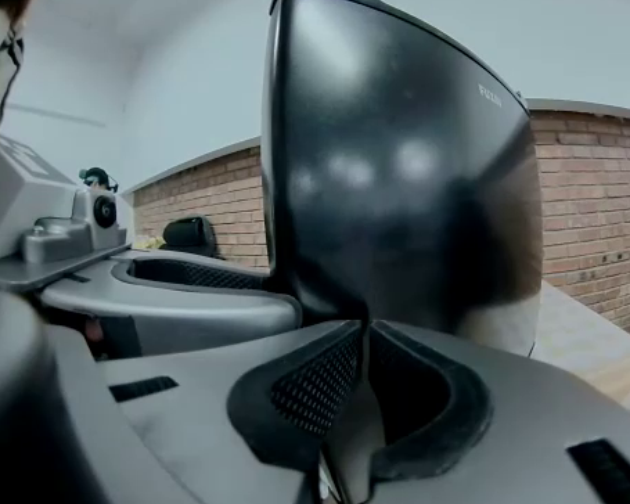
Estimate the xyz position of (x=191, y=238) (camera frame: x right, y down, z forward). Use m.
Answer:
(-0.714, -0.059, 1.186)

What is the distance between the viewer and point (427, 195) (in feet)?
0.381

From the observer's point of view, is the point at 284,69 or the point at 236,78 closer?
the point at 284,69

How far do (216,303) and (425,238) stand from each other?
0.386ft

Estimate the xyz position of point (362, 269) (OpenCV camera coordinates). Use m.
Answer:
(0.026, 0.010, 0.114)

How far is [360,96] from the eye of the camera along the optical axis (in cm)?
10.1

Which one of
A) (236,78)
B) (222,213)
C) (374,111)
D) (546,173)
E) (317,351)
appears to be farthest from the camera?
(222,213)

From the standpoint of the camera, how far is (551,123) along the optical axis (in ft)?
1.283

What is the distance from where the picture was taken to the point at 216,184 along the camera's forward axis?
1220 mm

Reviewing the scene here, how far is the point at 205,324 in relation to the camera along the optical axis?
0.078m

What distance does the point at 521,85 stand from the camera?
0.356 metres

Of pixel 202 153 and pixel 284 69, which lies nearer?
pixel 284 69

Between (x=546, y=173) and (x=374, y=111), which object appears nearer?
(x=374, y=111)

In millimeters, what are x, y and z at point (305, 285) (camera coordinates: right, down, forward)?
(-5, 18, 111)

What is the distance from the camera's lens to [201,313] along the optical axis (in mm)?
77

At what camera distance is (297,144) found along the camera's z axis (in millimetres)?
100

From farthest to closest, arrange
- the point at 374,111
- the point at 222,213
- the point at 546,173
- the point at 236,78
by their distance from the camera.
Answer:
1. the point at 222,213
2. the point at 236,78
3. the point at 546,173
4. the point at 374,111

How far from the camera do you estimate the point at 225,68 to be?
90.9 cm

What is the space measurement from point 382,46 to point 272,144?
10.4cm

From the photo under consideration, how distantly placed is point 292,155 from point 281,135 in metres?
0.012

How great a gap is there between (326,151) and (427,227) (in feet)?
0.256

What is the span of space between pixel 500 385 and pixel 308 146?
0.417ft
